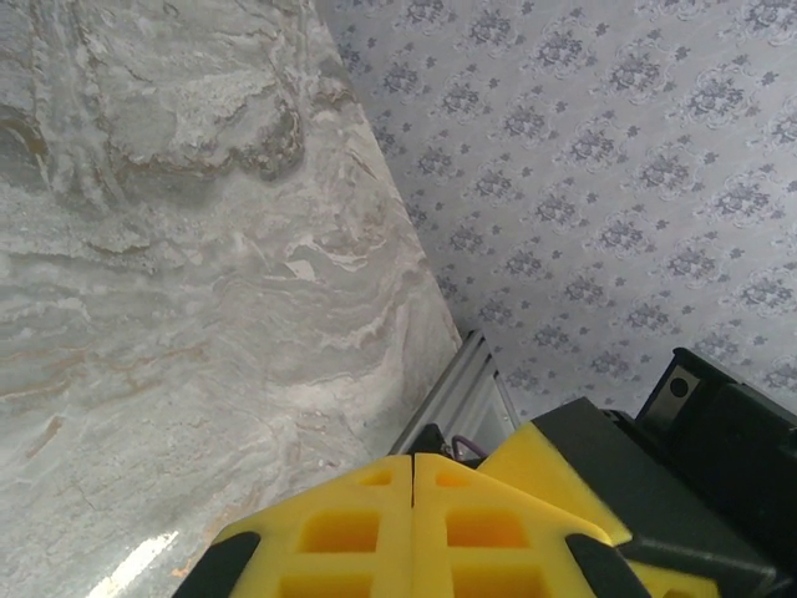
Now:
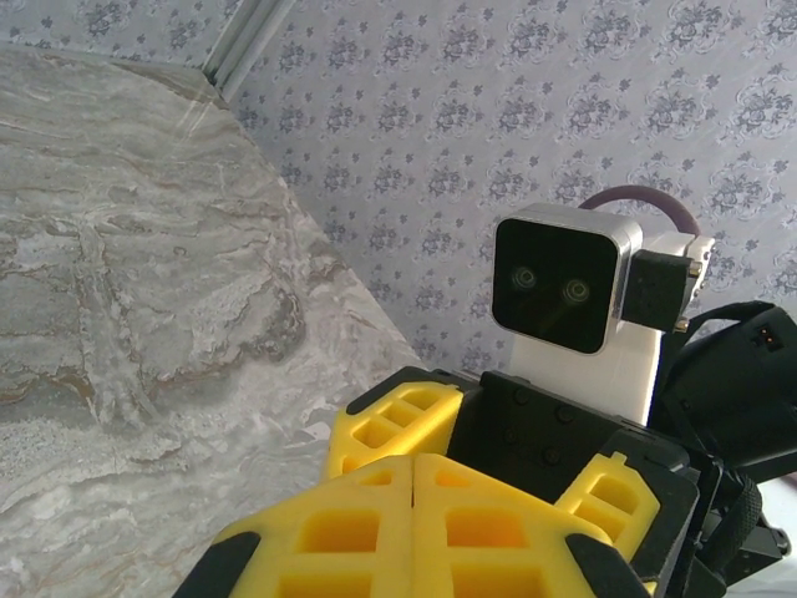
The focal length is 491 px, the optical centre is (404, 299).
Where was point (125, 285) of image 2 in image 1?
[96, 29]
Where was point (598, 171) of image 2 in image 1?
[668, 61]
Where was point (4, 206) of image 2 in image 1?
out of view
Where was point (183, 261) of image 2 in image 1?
[174, 24]
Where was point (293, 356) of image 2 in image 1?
[286, 181]
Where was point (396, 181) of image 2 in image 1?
[435, 13]
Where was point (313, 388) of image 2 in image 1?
[302, 222]
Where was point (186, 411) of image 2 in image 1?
[159, 207]
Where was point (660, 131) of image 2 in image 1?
[757, 30]
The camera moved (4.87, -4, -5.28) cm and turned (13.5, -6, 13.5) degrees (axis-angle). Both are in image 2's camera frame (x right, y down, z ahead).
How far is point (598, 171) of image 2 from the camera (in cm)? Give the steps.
In image 1: (668, 61)
Lens distortion: small
With the camera's turn undone = (668, 61) rotated by (-13.5, 6, -13.5) degrees = (660, 125)
Parallax in x = 660 - 598 = 62 px
Pixels from centre = 660 - 404 = 256 px
Depth = (focal length * move right - pixels from centre * move ahead) / parallax = (491 * 4.87 - 256 * (-5.28)) / 62 = (2391.17 - (-1351.68)) / 62 = 3742.85 / 62 = 60.4 cm
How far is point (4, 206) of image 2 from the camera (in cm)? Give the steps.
In image 1: out of view, so can't triangulate
Depth by eye: about 40.0 cm
